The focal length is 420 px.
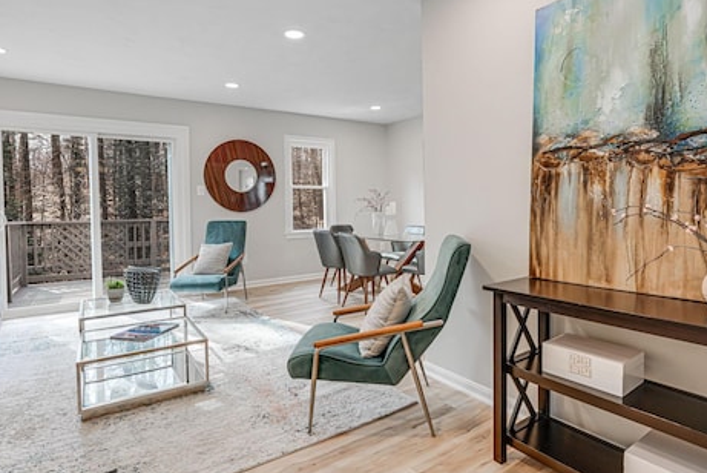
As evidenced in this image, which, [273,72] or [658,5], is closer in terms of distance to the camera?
[658,5]

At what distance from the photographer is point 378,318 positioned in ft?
7.63

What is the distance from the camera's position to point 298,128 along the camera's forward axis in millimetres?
6263

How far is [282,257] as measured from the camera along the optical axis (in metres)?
6.28

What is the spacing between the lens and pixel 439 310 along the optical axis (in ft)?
7.22

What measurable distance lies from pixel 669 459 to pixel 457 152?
5.74 ft

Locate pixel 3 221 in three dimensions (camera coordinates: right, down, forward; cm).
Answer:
(-359, -16, 448)

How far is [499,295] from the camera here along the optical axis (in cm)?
189

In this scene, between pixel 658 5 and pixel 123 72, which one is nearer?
pixel 658 5

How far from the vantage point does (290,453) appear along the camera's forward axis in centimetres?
208

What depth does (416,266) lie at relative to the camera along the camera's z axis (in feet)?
15.7

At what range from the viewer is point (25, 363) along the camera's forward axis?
329 centimetres

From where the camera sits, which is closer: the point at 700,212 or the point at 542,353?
the point at 700,212

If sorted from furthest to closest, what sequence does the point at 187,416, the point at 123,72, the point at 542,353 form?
the point at 123,72, the point at 187,416, the point at 542,353

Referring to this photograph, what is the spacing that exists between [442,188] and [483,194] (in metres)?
0.35

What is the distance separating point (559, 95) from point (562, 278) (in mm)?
872

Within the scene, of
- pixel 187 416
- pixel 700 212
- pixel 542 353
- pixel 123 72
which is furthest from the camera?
pixel 123 72

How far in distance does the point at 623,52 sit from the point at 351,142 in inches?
207

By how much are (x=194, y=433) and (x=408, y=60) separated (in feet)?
11.4

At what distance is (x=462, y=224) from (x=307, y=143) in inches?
169

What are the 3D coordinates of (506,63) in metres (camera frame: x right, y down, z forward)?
(0.83, -0.94, 2.21)

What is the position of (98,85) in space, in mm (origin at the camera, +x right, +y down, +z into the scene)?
(-2784, -1670, 4658)

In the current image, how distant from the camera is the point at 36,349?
3604 millimetres
